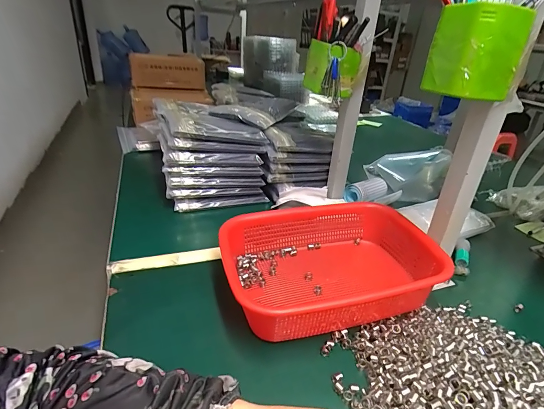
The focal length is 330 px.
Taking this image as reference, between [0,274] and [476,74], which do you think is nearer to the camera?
[476,74]

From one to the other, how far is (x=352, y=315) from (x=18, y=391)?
0.316 m

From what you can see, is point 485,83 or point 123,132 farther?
point 123,132

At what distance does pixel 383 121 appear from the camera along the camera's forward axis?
1565mm

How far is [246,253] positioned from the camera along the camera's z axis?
1.692 feet

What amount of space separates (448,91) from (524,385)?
0.300 metres

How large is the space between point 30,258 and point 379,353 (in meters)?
2.043

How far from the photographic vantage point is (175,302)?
0.462m

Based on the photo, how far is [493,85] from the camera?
320 mm

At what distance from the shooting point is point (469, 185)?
1.344ft

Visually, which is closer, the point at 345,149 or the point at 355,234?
the point at 355,234

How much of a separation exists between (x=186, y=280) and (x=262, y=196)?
284mm

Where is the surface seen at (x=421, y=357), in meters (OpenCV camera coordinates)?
(0.162, 0.165, 0.340)

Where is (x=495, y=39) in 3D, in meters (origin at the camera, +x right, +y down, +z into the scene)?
(0.205, -0.152, 0.296)

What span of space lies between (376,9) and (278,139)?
0.289 metres

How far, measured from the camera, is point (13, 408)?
0.240 metres

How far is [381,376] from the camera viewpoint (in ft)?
1.110

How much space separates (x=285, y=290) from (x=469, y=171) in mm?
287

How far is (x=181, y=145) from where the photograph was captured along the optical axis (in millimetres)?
637

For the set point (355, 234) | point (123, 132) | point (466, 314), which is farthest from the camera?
point (123, 132)

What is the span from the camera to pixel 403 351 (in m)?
0.351

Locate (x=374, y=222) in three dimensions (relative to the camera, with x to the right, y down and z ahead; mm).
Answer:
(172, 30, 544)

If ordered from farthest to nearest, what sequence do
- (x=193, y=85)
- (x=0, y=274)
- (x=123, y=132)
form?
(x=0, y=274), (x=193, y=85), (x=123, y=132)
